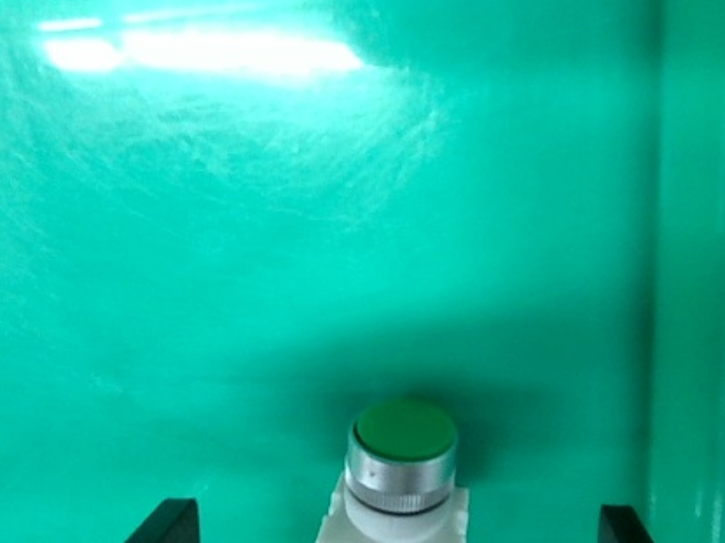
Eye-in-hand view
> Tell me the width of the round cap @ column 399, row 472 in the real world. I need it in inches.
1.0 inches
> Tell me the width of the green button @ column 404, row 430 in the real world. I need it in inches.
0.9 inches
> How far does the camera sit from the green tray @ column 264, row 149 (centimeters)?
15.8 centimeters
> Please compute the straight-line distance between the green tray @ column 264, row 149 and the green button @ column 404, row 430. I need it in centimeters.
7.4 centimeters
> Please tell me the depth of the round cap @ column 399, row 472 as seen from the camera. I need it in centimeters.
15.5 centimeters
